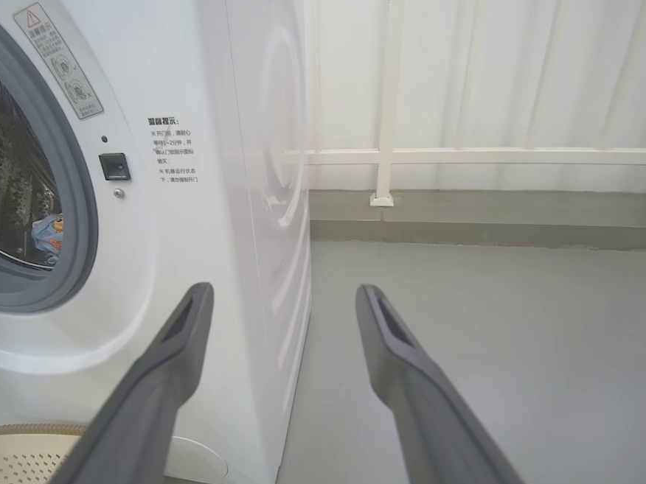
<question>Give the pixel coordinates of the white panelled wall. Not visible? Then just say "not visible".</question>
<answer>503,67</answer>
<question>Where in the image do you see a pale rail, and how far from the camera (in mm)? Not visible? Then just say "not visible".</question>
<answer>466,156, 1174mm</answer>
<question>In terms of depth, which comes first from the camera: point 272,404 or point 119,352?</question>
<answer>point 119,352</answer>
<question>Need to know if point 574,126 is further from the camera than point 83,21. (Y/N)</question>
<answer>Y</answer>
